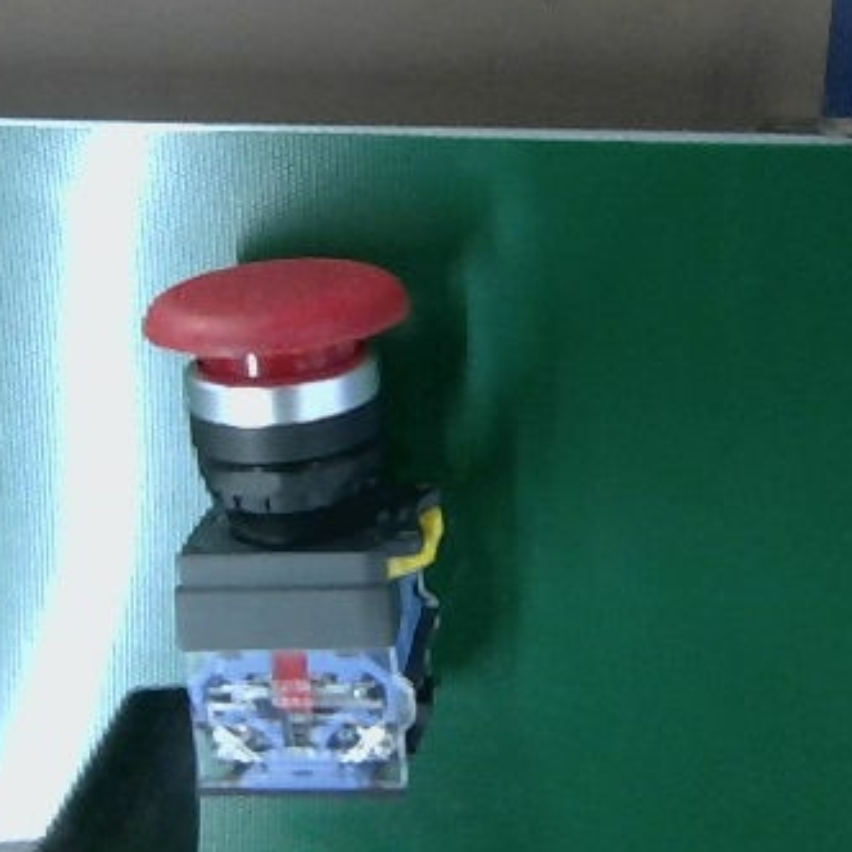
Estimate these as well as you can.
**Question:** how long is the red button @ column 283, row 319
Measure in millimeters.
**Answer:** 38 millimeters

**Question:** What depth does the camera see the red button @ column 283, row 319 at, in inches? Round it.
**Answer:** 7 inches

